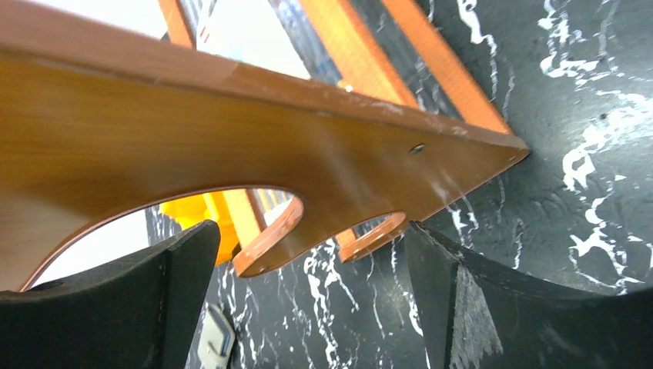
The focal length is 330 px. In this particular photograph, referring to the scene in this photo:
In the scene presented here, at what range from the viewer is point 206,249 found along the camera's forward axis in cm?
13.4

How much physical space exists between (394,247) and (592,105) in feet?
0.622

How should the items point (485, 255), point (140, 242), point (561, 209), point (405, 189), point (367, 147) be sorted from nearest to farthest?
point (367, 147), point (405, 189), point (561, 209), point (485, 255), point (140, 242)

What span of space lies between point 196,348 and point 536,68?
0.692 m

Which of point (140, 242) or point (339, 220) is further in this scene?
point (140, 242)

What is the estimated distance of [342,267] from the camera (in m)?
0.373

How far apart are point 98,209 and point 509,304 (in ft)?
0.354

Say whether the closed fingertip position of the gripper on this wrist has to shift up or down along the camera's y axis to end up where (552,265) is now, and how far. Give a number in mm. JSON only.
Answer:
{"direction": "down", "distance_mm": 38}

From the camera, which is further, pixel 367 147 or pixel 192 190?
pixel 367 147

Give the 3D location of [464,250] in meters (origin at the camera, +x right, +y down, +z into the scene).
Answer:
(0.043, 0.020, 0.104)

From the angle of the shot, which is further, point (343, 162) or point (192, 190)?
point (343, 162)

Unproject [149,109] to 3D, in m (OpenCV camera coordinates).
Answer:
(-0.038, -0.017, 0.071)

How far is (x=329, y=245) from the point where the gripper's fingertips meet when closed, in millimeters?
242

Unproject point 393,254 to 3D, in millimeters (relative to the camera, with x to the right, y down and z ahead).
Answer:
(65, 66, 327)

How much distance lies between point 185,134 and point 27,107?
0.030 metres

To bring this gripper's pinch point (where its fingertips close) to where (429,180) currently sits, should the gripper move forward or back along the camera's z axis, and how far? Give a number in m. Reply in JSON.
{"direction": "forward", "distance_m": 0.042}

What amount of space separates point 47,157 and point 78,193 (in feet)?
0.055

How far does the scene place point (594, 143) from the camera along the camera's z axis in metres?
0.216

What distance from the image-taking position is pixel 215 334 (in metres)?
0.581

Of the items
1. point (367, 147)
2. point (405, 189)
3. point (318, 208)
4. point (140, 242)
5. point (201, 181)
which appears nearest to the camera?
point (201, 181)

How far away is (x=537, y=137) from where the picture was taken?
23.9cm

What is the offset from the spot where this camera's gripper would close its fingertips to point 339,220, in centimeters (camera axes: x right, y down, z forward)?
(1.5, 0.1, 4.2)

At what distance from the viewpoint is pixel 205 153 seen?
9.3 centimetres

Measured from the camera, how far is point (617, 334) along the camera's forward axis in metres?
0.046

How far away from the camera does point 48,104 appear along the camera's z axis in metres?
0.061

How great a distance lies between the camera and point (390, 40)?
12.51 inches

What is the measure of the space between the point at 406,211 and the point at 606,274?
0.133 metres
